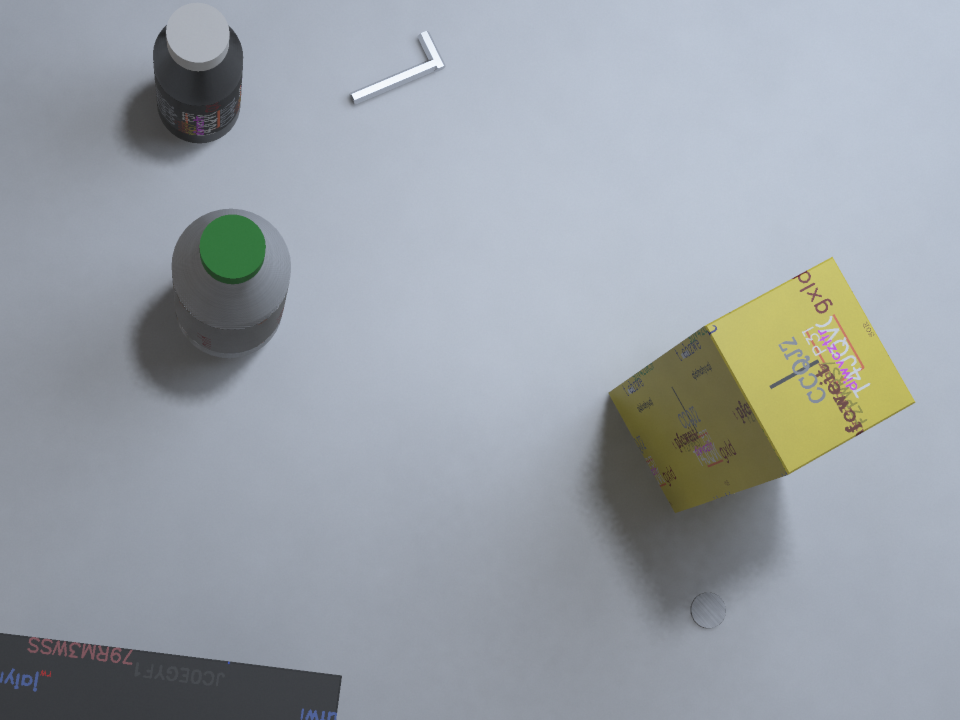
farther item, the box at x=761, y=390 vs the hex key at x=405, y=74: The hex key
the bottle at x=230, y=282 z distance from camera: 840 mm
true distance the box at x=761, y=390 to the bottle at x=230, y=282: 246 mm
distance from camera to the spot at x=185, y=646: 936 mm
